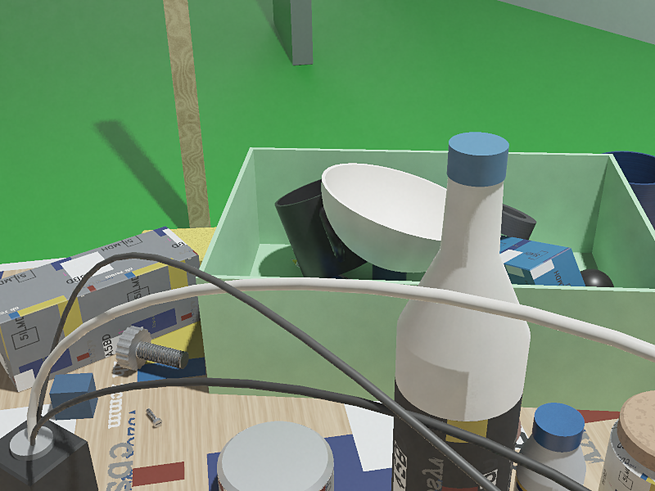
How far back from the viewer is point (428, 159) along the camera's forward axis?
33.26 inches

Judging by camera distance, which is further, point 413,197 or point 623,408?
point 413,197

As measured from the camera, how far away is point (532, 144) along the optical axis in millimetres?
2750

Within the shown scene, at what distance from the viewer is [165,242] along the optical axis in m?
0.776

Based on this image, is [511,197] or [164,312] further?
[511,197]

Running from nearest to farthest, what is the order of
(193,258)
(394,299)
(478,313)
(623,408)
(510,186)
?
(478,313)
(623,408)
(394,299)
(193,258)
(510,186)

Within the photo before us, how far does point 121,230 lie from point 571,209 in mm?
1644

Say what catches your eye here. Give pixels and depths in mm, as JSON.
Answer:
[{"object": "bolt", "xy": [143, 351], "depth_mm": 712}, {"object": "bottle", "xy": [553, 448], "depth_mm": 484}, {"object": "block", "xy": [72, 389], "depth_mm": 660}]

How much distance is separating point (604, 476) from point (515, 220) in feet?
0.984

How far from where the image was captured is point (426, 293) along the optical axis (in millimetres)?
351

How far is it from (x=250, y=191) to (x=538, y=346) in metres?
0.350

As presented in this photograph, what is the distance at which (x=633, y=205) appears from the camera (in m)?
0.738

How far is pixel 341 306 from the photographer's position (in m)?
0.639

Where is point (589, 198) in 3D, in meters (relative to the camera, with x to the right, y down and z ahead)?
(0.279, -0.050, 0.852)

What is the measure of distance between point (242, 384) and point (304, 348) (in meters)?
0.322

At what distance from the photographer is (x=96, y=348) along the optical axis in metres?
0.731

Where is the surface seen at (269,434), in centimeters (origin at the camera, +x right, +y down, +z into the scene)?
(-4.3, 14.3, 60.2)

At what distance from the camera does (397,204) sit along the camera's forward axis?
2.624ft
